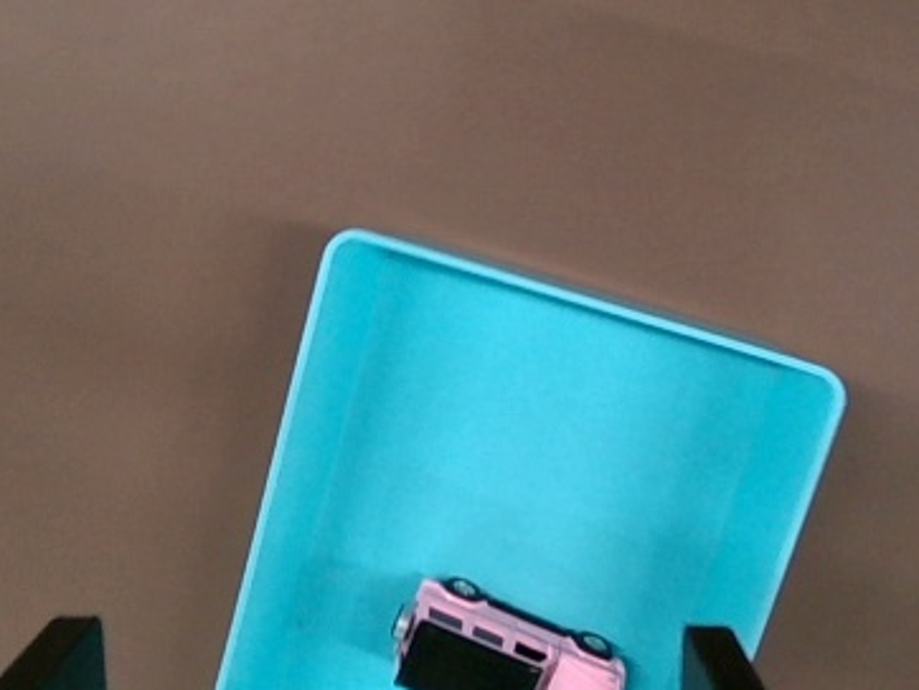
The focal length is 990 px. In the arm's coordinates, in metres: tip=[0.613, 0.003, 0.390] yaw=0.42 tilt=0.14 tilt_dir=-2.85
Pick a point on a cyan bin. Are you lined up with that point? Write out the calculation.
Cyan bin: pixel (524, 374)
Spot straight below the gripper: (537, 331)
Error right in the picture ≈ -0.008 m
Error up in the picture ≈ -0.024 m
Picture right, in the arm's axes = (cos(yaw), sin(yaw)) = (cos(0.42), sin(0.42)) = (0.913, 0.408)
Picture up, in the arm's axes = (-sin(yaw), cos(yaw)) = (-0.408, 0.913)
Move = error right · picture right + error up · picture up = -0.008 · (0.913, 0.408) + (-0.024) · (-0.408, 0.913) = (0.002, -0.025) m
Goal = tip + move = (0.613, 0.003) + (0.002, -0.025) = (0.615, -0.022) m
Distance to move = √(0.002² + (-0.025)²) = 0.025 m
Lined up (within 0.02 m)? 0.025 ≥ 0.02, so no
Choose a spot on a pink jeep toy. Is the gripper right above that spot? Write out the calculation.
Pink jeep toy: pixel (511, 663)
Spot straight below the gripper: (537, 331)
Error right in the picture ≈ -0.011 m
Error up in the picture ≈ -0.168 m
Picture right, in the arm's axes = (cos(yaw), sin(yaw)) = (cos(0.42), sin(0.42)) = (0.913, 0.408)
Picture up, in the arm's axes = (-sin(yaw), cos(yaw)) = (-0.408, 0.913)
Move = error right · picture right + error up · picture up = -0.011 · (0.913, 0.408) + (-0.168) · (-0.408, 0.913) = (0.059, -0.158) m
Goal = tip + move = (0.613, 0.003) + (0.059, -0.158) = (0.672, -0.155) m
Distance to move = √(0.059² + (-0.158)²) = 0.169 m
Lined up (within 0.02 m)? 0.169 ≥ 0.02, so no
